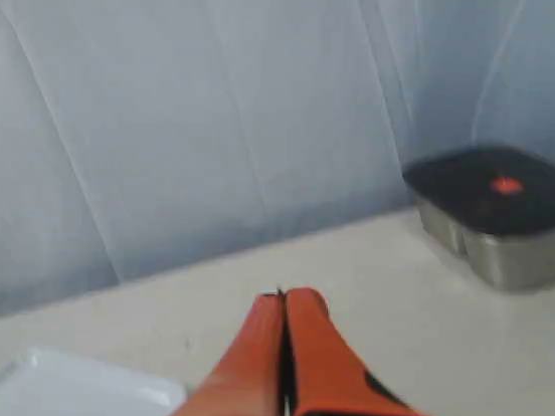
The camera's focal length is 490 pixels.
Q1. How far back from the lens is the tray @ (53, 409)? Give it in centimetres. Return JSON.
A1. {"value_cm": 48.7}

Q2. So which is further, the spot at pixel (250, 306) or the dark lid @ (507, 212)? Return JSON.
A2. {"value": "spot at pixel (250, 306)"}

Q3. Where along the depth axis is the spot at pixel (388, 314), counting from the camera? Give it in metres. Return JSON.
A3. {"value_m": 0.512}

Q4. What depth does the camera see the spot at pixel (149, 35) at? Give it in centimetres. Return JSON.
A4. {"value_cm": 63.7}

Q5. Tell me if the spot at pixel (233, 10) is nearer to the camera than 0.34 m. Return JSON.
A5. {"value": false}

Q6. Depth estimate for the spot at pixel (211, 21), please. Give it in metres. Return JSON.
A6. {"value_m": 0.638}

